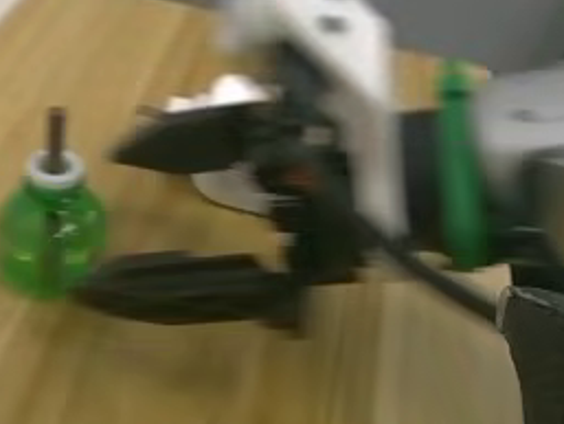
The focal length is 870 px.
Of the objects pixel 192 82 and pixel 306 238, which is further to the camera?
pixel 192 82

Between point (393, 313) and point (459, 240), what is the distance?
8.0 cm

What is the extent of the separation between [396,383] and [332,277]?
5.6cm

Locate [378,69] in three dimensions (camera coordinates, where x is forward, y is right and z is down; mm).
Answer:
(273, 28, -43)

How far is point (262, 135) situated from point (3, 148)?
0.583ft

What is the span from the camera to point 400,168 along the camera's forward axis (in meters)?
0.29

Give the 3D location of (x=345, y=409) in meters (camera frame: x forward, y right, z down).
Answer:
(0.321, 0.022, 0.072)

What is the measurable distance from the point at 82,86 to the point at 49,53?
41 mm

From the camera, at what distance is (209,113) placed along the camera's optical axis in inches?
12.72

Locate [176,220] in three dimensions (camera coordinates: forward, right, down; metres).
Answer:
(0.384, -0.047, 0.004)

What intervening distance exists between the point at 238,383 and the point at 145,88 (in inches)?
8.48

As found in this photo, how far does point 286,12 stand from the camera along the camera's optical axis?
0.26m

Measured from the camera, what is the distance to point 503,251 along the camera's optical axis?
299 mm

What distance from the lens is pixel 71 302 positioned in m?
0.33

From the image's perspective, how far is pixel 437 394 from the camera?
1.101 feet

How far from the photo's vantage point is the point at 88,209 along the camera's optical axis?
33.3cm

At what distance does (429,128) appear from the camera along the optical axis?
11.58 inches

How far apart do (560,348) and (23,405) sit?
0.765 feet

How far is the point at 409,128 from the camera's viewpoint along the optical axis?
0.29 meters

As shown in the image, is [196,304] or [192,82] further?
[192,82]
